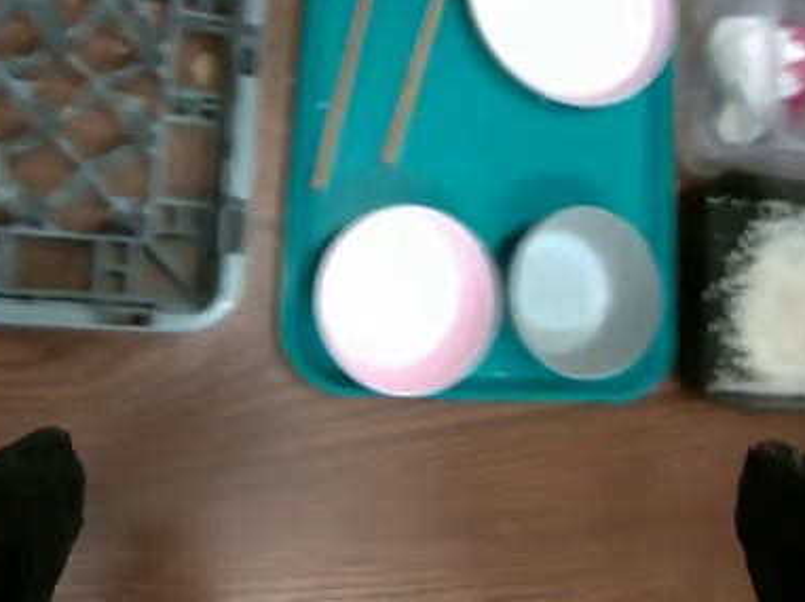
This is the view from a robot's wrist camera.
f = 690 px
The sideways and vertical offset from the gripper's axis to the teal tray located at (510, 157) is 74 mm to the right and 113 mm down.
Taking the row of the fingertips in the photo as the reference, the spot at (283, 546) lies below it.
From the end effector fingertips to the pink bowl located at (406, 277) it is 368 mm.
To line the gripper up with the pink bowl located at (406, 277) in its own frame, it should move 4 mm to the left and 164 mm down.
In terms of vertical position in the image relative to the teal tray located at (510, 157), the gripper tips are further down.
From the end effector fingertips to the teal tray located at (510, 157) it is 443 mm.
